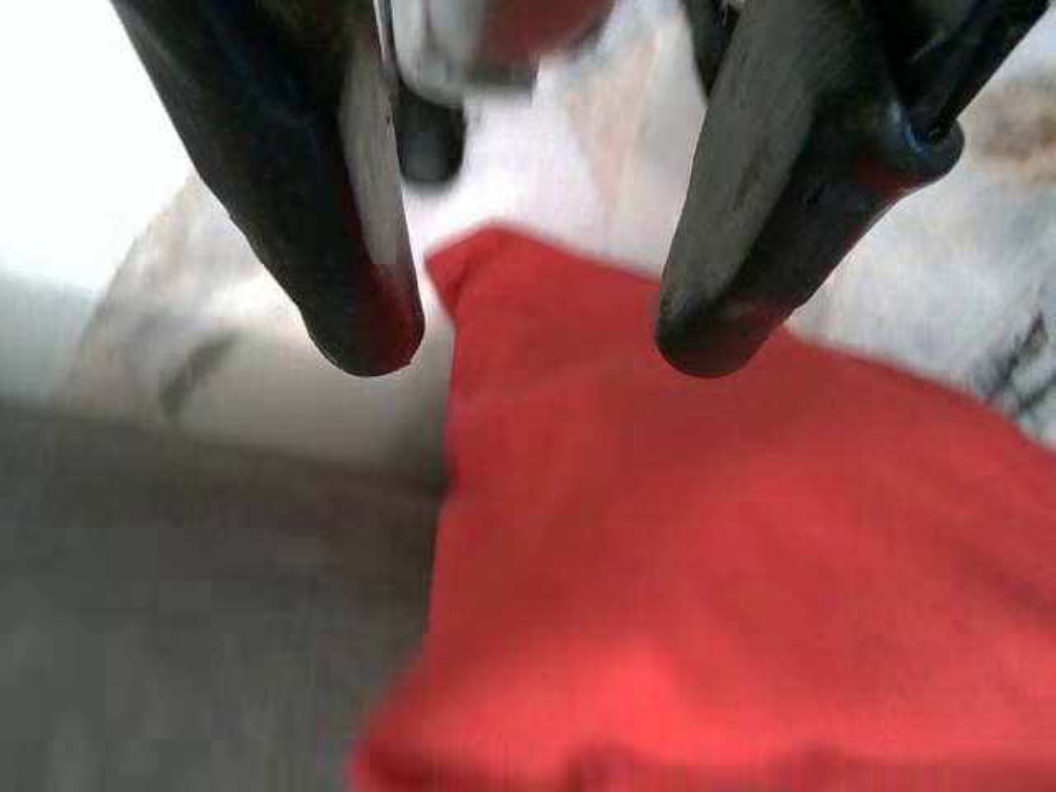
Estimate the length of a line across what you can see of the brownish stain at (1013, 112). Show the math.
Actual size ≈ 9.5 cm
Edge pixels: (1013, 78), (1013, 167)
Apparent size = 167 - 78 = 89 px
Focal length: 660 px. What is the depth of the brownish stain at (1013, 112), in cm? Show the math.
Depth = focal length · actual size / apparent size = 660 · 9.5 / 89 = 70.4 cm
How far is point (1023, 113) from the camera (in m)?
0.724
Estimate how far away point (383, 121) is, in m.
0.076
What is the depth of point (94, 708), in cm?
22.1
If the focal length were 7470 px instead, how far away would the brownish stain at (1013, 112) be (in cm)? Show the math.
Depth = focal length · actual size / apparent size = 7470 · 9.5 / 89 = 797.4 cm
